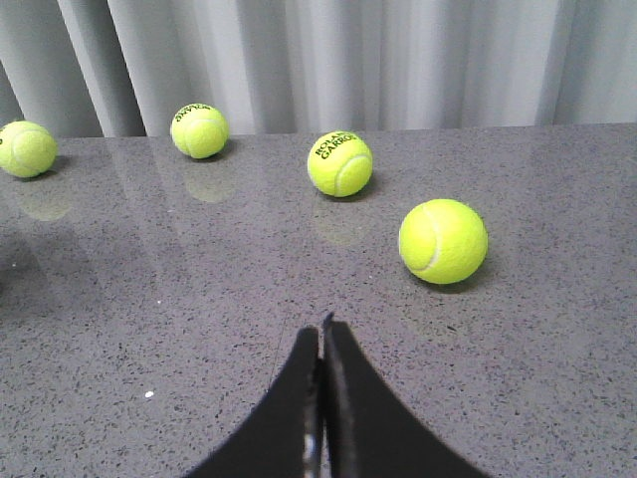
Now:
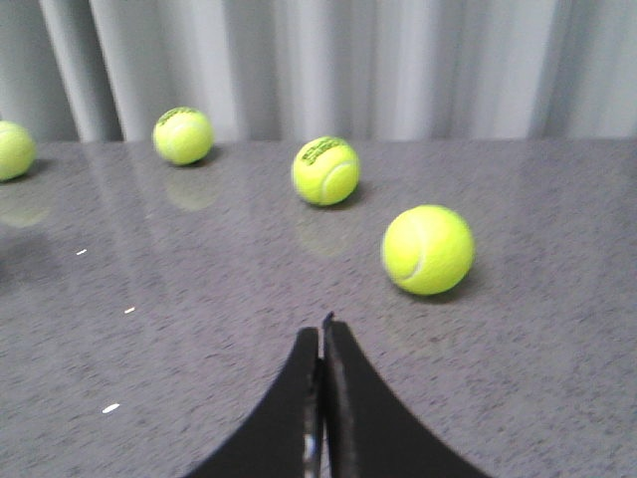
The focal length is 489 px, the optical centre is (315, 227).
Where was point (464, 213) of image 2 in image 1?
[478, 202]
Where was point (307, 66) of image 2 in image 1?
[320, 58]
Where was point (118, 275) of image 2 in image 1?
[146, 268]
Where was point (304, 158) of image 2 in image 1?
[319, 152]
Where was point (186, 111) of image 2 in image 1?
[200, 107]
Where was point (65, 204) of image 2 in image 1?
[90, 200]
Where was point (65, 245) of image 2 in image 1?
[92, 240]
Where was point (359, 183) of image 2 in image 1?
[373, 175]
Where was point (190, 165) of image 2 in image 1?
[208, 159]
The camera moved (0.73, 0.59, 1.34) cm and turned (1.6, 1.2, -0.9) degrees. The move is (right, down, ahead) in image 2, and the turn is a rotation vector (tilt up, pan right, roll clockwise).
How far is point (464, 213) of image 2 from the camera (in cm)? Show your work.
In image 1: (478, 202)
Lens distortion: small
With the camera's turn undone = (478, 202) rotated by (-1.6, -1.2, 0.9) degrees = (467, 218)
Shift in y = 218 - 213 = 5 px, too small to triangulate
Depth by eye ≈ 48.0 cm
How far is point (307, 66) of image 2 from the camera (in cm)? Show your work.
In image 1: (320, 58)
Lens distortion: small
With the camera's turn undone = (320, 58) rotated by (-1.6, -1.2, 0.9) degrees = (312, 73)
Shift in y = 73 - 66 = 7 px, too small to triangulate
Depth by eye ≈ 61.8 cm
